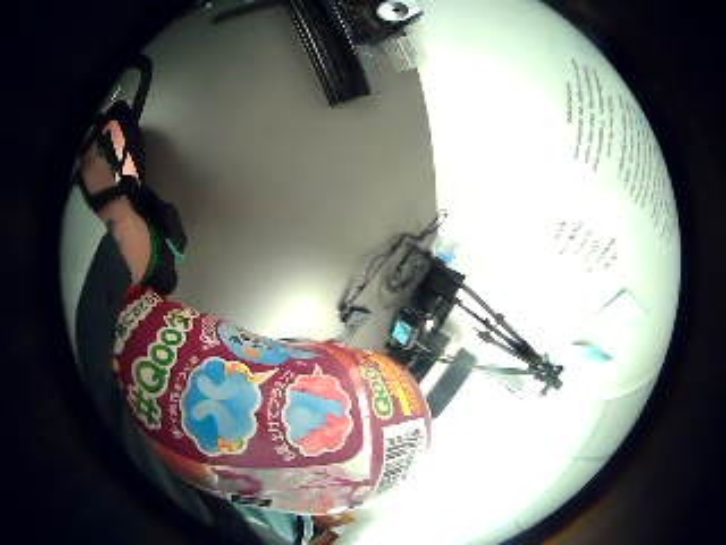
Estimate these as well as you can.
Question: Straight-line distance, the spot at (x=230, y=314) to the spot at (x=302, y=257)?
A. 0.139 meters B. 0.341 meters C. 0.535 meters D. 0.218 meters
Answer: A

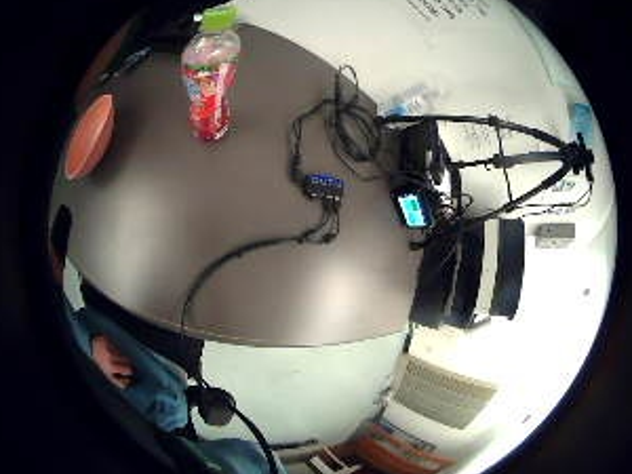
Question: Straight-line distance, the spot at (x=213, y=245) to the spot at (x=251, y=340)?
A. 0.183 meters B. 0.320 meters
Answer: A

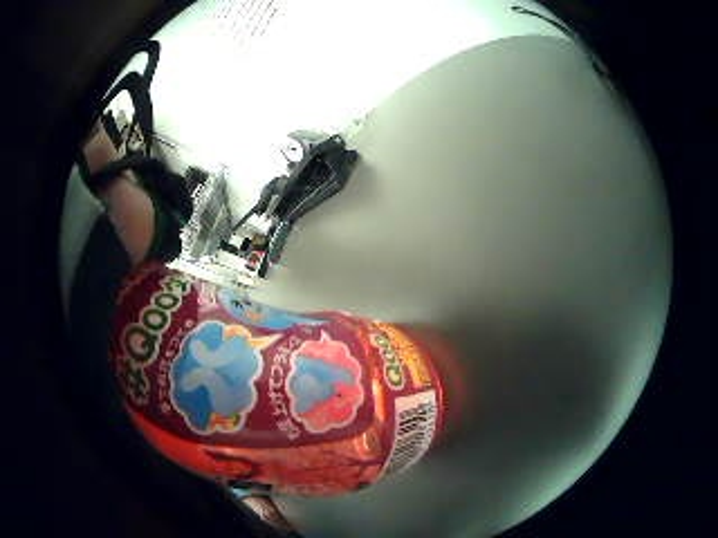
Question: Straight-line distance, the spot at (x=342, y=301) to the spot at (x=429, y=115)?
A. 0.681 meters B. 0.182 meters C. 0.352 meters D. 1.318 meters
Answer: B

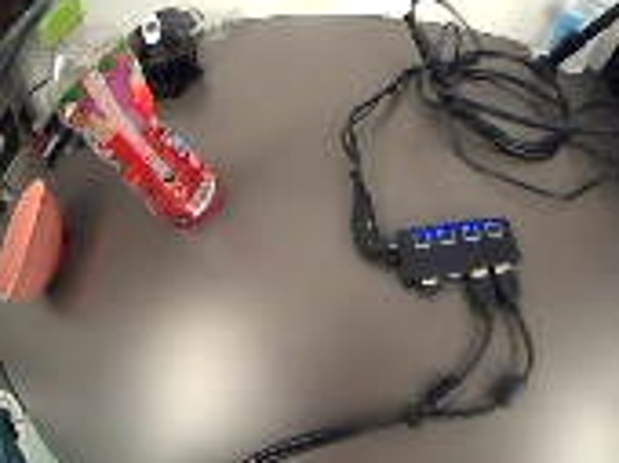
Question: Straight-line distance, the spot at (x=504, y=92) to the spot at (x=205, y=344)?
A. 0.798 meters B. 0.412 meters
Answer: B

